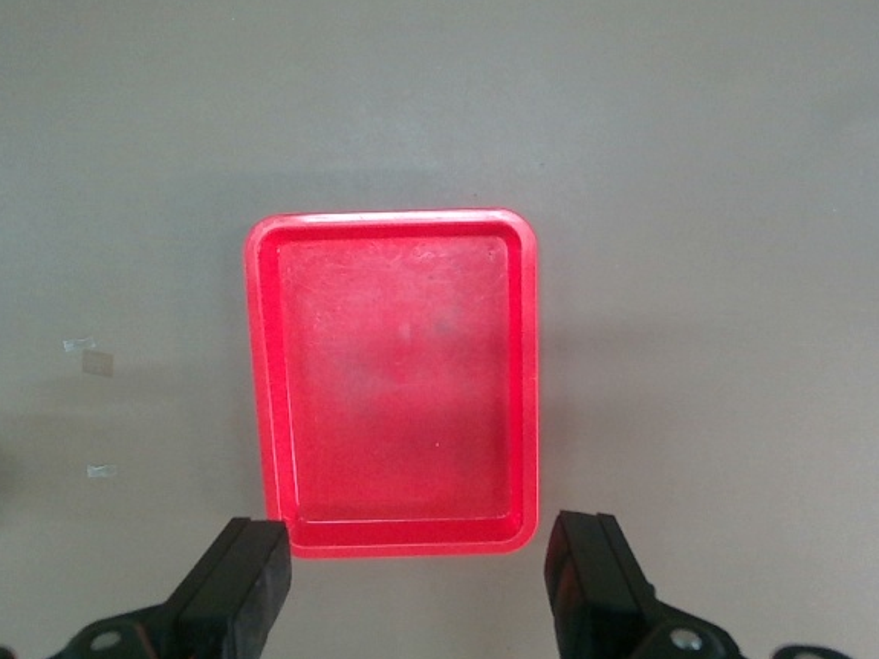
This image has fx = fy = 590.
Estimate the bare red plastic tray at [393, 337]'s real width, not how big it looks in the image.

Edge to edge, the bare red plastic tray at [393, 337] spans 26 cm.

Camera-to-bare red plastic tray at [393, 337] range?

Along the camera's viewing axis, the bare red plastic tray at [393, 337] is 57 cm out.

